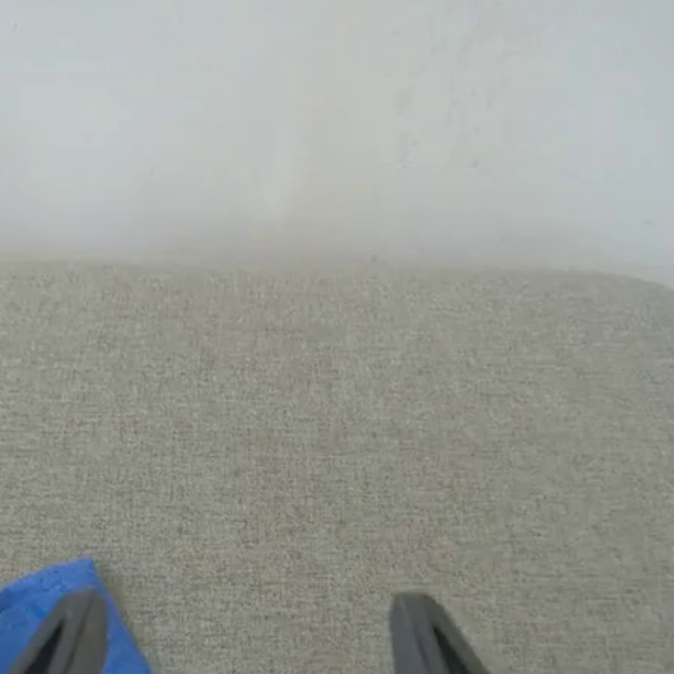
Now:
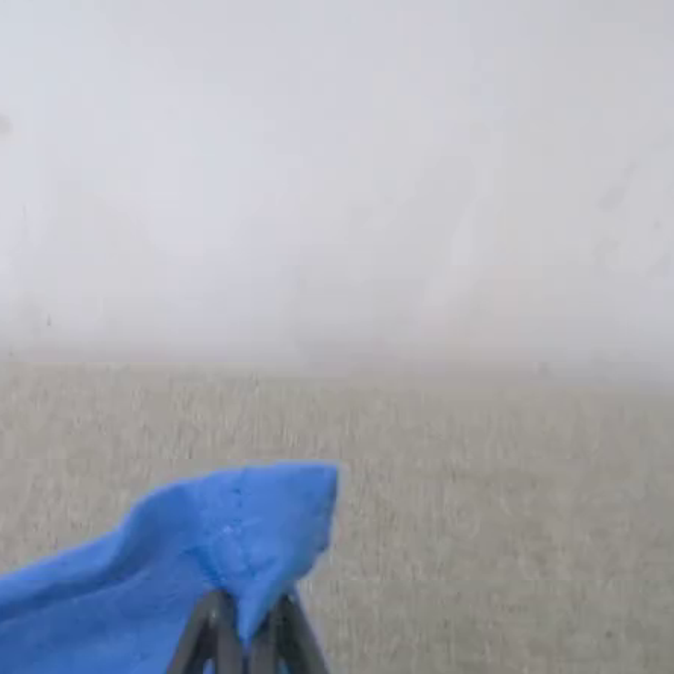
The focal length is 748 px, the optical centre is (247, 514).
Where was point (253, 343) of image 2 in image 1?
[120, 243]
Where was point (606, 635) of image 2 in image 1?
[372, 436]
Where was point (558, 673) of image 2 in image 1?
[332, 463]
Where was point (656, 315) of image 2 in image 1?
[459, 204]
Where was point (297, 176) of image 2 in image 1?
[137, 86]
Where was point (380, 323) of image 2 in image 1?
[228, 220]
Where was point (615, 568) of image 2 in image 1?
[386, 390]
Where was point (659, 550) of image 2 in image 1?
[422, 376]
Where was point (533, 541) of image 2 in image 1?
[324, 373]
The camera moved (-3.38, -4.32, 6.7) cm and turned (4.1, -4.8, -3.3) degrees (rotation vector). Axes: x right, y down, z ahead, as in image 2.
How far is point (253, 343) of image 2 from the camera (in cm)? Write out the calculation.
Same point in image 1: (120, 243)
Lens distortion: small
Corrected for the turn = (120, 243) rotated by (-4.1, 4.8, 3.3) degrees = (200, 300)
Disparity in x = 200 - 253 = -53 px
Pixels from centre = 200 - 247 = -47 px
Depth = (focal length · move right - pixels from centre · move ahead) / disparity = (748 · (-3.38) - (-47) · 6.7) / (-53) = (-2528.24 - (-314.9)) / (-53) = -2213.34 / (-53) = 41.8 cm
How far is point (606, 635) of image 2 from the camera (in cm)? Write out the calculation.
Same point in image 1: (372, 436)
Lens distortion: small
Corrected for the turn = (372, 436) rotated by (-4.1, 4.8, 3.3) degrees = (440, 498)
Disparity in x = 440 - 606 = -166 px
Pixels from centre = 440 - 247 = 193 px
Depth = (focal length · move right - pixels from centre · move ahead) / disparity = (748 · (-3.38) - 193 · 6.7) / (-166) = (-2528.24 - 1293.1) / (-166) = -3821.34 / (-166) = 23.0 cm
